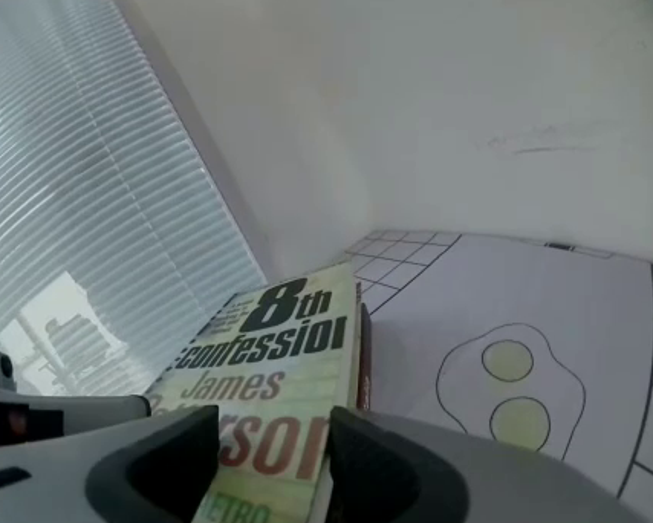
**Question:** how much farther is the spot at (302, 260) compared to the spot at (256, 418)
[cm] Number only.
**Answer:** 40.2

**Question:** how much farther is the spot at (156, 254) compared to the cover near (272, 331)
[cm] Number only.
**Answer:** 23.8

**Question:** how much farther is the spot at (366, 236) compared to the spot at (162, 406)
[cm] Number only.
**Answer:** 46.9

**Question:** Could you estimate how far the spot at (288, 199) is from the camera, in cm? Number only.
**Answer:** 46.7

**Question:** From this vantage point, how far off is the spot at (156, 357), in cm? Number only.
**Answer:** 37.2

